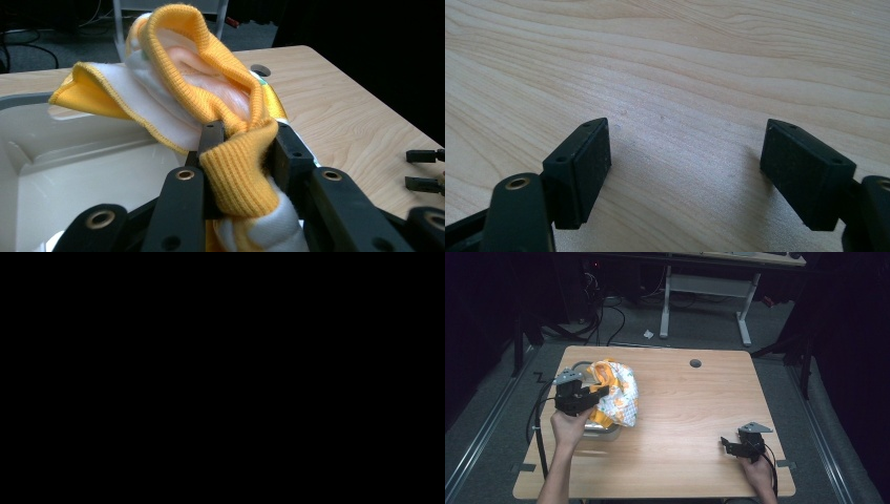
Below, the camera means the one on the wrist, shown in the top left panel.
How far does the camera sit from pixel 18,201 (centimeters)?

About 23.5 cm from the camera.

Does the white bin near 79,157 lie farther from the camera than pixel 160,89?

yes

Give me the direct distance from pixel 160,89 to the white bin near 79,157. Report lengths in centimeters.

Roughly 22.0 cm in a straight line.

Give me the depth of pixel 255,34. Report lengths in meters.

Somewhere near 2.110 m.

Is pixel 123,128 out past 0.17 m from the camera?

yes

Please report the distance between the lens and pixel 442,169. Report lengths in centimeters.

Roughly 42.4 cm.

